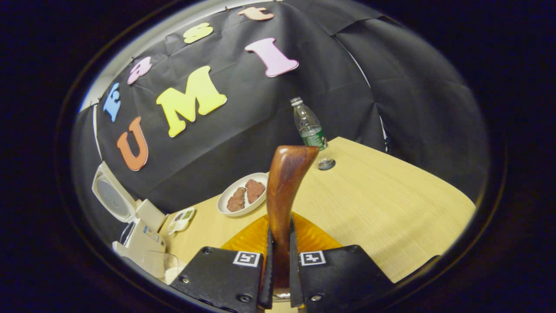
1. Looking at this photo, what's the depth of the wooden spoon seen at 284,187 (m)?
0.084m.
2. The surface at 223,171 and the surface at 311,135: which one is nearer to the camera?
The surface at 311,135.
3. Could you figure out which of the surface at 188,173 and the bottle seen at 307,126 is farther away?
The surface at 188,173.
4. What's the distance to the surface at 215,209 from the camera position (m)?
0.429m.
5. Would the surface at 196,73 be more than 0.28m from the camera in this shot? (Y/N)
Y.
6. So how far away from us is the surface at 352,130 in this picture (m)?
0.668m.
7. Checking: how far is the surface at 230,216 from my camera right now (m)?
0.335m.
